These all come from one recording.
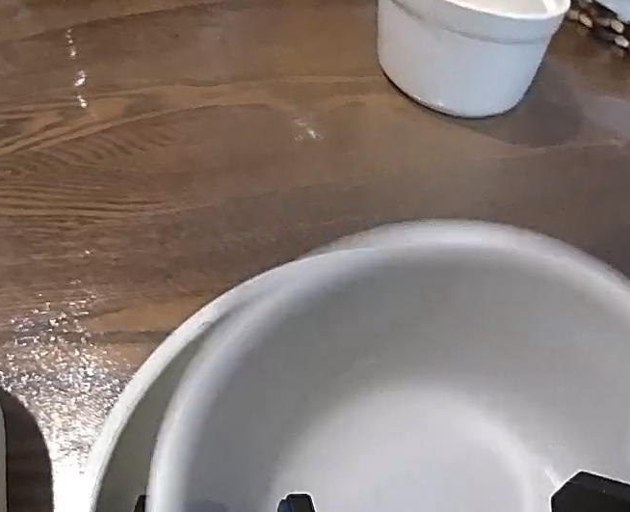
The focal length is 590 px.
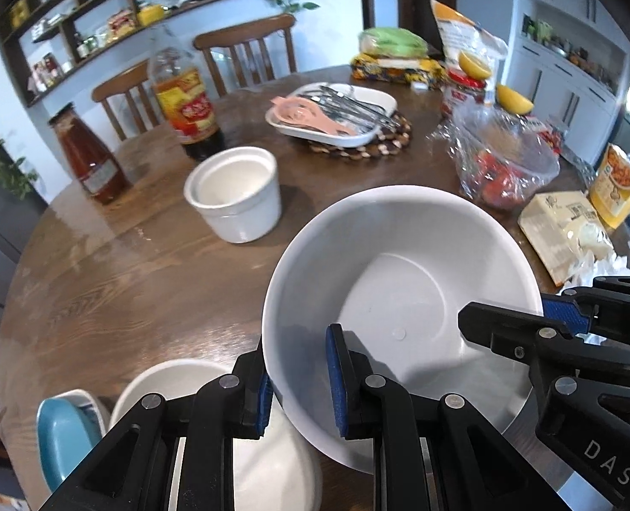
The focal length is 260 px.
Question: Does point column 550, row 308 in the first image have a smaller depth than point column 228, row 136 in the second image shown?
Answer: Yes

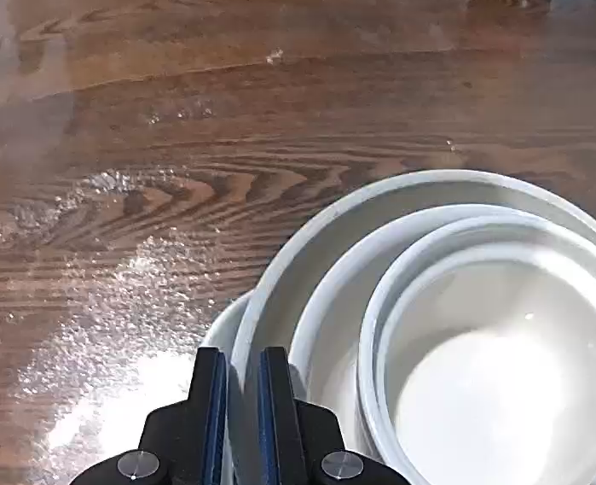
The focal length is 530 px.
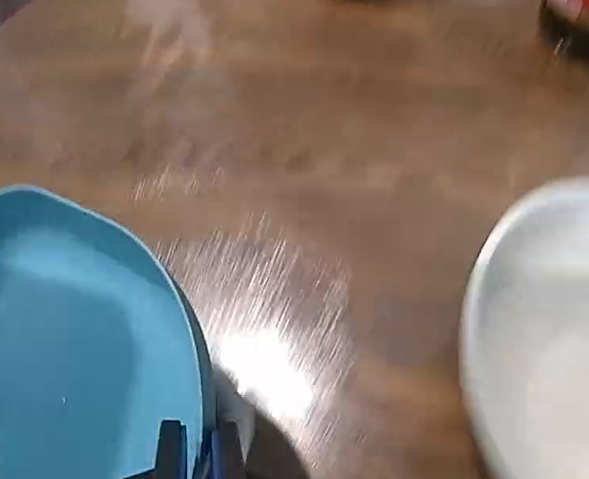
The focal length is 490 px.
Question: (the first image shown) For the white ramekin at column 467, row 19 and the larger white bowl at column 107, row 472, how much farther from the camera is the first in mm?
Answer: 104 mm

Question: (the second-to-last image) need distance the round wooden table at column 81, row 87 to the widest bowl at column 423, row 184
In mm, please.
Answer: 208 mm

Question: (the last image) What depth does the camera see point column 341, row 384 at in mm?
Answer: 200 mm

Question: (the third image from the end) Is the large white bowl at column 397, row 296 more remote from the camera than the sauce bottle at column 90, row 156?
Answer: No

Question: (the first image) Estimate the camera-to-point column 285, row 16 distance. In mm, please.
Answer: 300 mm

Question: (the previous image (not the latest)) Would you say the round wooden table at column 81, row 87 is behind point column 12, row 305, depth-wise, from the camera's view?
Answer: Yes

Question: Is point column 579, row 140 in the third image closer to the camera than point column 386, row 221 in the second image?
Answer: No

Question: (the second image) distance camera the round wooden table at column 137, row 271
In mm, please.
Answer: 243 mm

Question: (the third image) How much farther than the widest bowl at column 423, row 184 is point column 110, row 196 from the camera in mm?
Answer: 84 mm

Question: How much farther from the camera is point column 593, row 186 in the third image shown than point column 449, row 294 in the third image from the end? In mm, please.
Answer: 121 mm

